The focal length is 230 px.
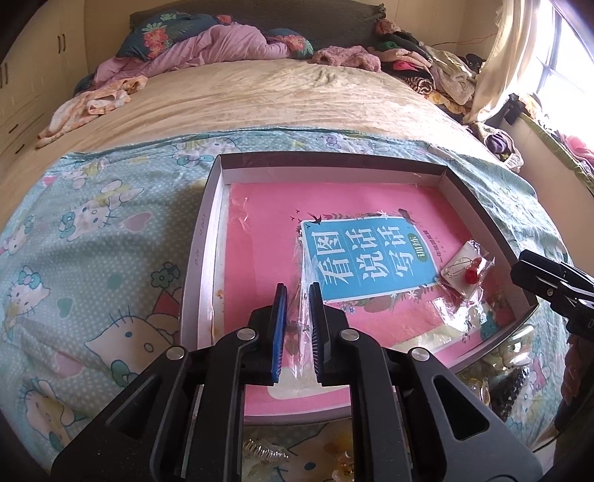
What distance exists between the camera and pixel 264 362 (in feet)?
0.219

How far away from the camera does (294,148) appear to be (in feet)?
0.981

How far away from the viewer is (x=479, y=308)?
16.0cm

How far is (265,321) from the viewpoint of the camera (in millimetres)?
82

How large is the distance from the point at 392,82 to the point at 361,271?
3.768 ft

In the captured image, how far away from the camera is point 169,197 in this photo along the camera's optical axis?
212 mm

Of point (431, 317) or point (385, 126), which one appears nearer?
point (431, 317)

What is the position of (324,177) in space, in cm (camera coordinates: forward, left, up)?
(24.8, -3.1, 6.6)

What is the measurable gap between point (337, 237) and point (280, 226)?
0.051 meters

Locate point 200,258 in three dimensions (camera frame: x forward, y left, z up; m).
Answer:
(0.146, 0.065, -0.015)

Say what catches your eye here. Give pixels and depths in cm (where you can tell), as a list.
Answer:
- small clear plastic bag (302,296)
- Hello Kitty sheet (92,241)
- shallow box (202,252): 15.2 cm

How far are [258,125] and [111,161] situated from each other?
0.844 ft

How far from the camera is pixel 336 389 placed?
0.118 meters

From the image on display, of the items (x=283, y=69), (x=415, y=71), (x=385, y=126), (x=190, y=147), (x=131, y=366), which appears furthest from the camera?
(x=415, y=71)

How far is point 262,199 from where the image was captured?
0.224 meters

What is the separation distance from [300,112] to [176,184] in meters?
0.296

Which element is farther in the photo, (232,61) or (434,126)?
(232,61)

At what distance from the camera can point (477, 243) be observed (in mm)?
196
